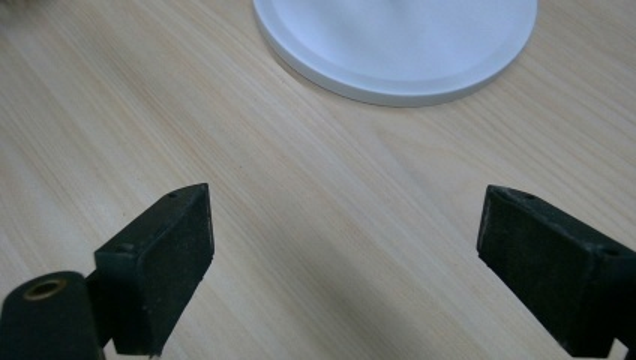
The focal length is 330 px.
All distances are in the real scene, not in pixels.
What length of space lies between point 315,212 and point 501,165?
0.119m

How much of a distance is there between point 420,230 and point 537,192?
0.257 ft

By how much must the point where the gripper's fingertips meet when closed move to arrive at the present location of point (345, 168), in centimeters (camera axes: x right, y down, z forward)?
(0.8, -1.3, 8.4)

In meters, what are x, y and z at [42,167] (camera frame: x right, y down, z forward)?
(-0.161, -0.007, 0.189)

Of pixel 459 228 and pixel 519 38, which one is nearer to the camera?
pixel 459 228

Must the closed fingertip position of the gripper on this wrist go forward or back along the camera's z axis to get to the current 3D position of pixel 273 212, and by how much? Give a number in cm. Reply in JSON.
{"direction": "forward", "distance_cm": 7.3}

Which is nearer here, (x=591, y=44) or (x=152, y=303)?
(x=152, y=303)

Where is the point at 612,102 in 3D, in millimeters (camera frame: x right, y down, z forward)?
(201, -52, 220)

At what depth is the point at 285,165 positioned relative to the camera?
0.642 feet

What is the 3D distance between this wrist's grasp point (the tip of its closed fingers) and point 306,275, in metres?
0.078

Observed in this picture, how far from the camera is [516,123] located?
0.212 meters

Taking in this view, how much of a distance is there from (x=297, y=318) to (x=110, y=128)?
160 mm

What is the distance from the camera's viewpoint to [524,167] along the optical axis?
0.201m

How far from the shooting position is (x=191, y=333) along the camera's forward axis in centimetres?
16.3

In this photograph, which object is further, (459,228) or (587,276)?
(459,228)

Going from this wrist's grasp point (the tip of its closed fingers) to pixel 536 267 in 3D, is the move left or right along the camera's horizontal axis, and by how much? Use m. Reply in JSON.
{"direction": "right", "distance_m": 0.043}

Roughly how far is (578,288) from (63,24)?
308 mm

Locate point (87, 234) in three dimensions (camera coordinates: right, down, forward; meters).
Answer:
(-0.126, 0.030, 0.178)

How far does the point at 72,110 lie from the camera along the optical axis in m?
0.203

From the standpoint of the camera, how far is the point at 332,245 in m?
0.181

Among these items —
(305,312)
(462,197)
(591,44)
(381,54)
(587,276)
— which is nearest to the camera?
(587,276)

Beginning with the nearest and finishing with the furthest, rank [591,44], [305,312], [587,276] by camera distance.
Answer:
[587,276] < [305,312] < [591,44]

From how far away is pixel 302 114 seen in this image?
0.208 metres

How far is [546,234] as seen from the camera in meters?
0.074

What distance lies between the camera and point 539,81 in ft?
0.734

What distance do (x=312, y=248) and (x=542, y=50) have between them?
0.713 feet

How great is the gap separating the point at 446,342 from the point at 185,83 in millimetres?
217
